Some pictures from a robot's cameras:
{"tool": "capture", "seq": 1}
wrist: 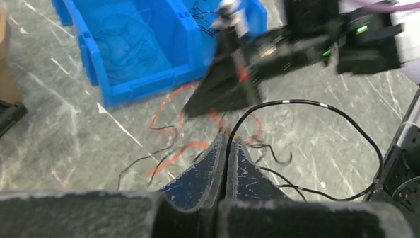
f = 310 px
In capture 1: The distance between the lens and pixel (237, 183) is 9 cm.
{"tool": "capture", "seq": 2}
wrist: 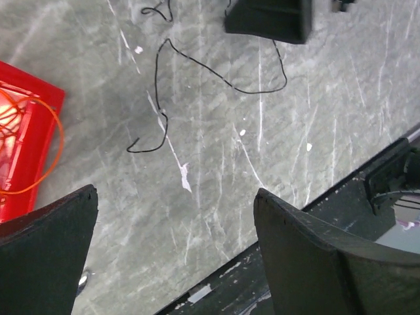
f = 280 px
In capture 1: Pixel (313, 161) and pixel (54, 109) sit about 43 cm from each other.
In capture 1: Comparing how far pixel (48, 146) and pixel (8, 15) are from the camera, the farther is pixel (8, 15).
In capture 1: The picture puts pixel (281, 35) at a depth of 37 cm.
